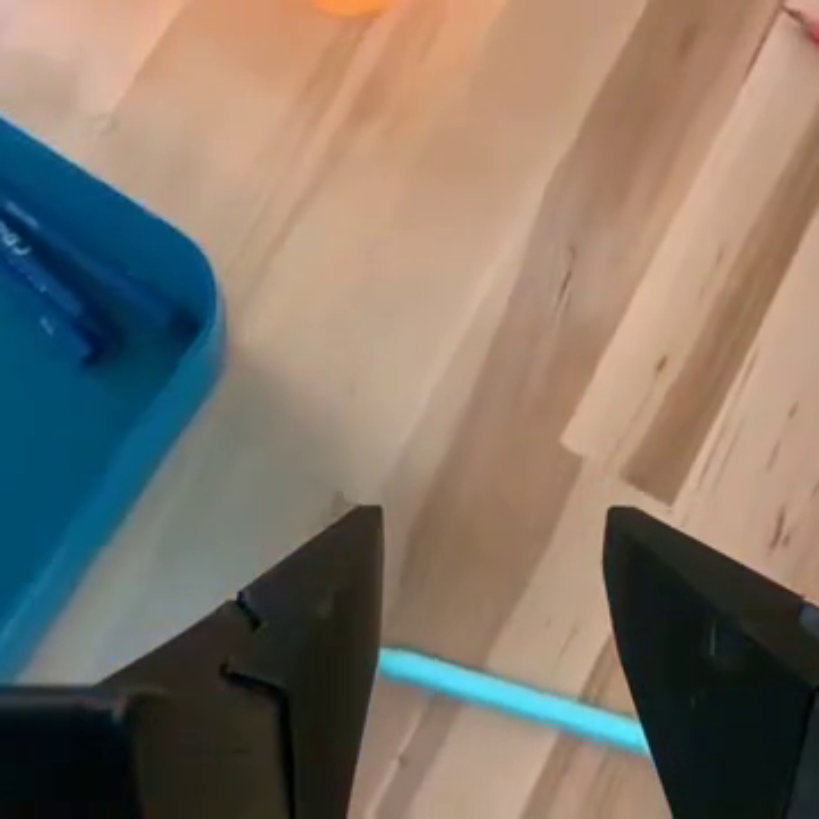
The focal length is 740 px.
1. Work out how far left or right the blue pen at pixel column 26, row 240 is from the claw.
About 13.9cm to the left, I think.
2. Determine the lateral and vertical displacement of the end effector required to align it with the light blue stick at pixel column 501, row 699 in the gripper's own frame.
Shift 0.9cm to the right and 11.0cm down.
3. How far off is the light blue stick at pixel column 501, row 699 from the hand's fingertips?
It measures 14.5cm.
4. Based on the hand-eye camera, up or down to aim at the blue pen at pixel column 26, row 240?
Up in the wrist-cam view.
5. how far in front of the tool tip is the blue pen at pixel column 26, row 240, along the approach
Looks like 13.6cm.
